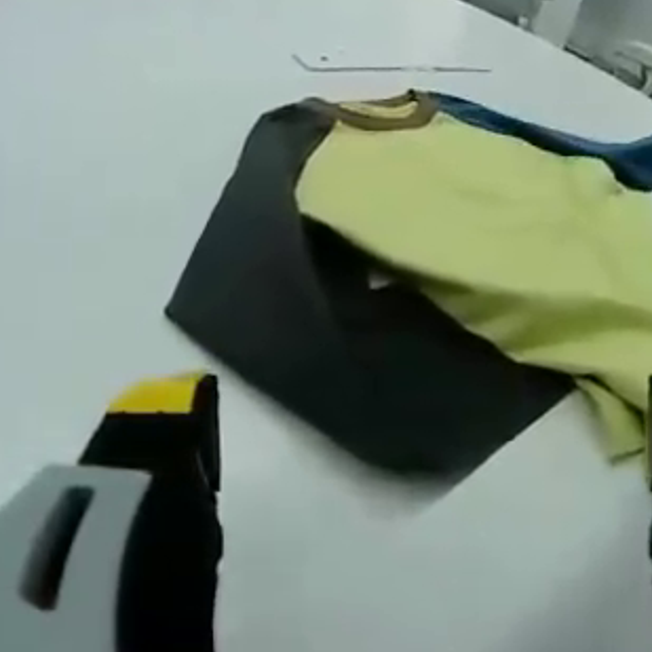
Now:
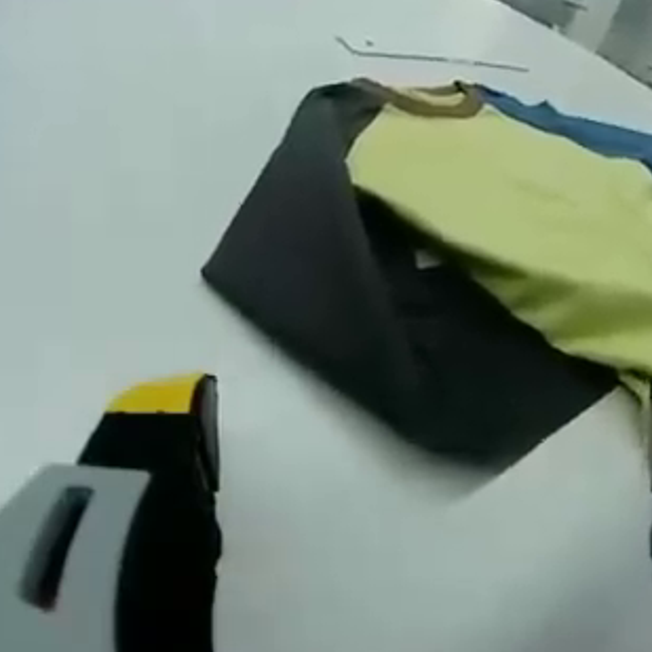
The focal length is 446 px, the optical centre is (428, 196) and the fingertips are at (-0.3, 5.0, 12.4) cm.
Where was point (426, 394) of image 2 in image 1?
[373, 411]
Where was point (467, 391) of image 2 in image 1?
[418, 406]
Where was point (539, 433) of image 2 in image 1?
[493, 443]
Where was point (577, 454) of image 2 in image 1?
[534, 461]
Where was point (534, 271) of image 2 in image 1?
[482, 286]
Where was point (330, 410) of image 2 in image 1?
[285, 431]
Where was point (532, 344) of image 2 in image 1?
[485, 355]
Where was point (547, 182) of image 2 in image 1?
[500, 189]
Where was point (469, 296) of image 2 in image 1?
[420, 311]
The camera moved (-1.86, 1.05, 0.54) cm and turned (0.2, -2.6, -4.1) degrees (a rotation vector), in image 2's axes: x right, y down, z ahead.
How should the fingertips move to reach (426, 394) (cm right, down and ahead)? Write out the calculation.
Match in image 1: (373, 411)
Lens distortion: too large to triangulate
Depth ≈ 16.1 cm
Right of the camera ≈ -0.1 cm
Down from the camera ≈ 7.7 cm
Offset = (right, down, depth) - fingertips = (-0.1, 7.7, 16.1) - (-0.3, 5.0, 12.4) = (0.2, 2.7, 3.7) cm
Between the fingers? no
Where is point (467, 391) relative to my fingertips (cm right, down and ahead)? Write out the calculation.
Match in image 1: (418, 406)
Lens distortion: too large to triangulate
Depth ≈ 16.7 cm
Right of the camera ≈ 1.5 cm
Down from the camera ≈ 7.8 cm
Offset = (right, down, depth) - fingertips = (1.5, 7.8, 16.7) - (-0.3, 5.0, 12.4) = (1.8, 2.8, 4.3) cm
Between the fingers? no
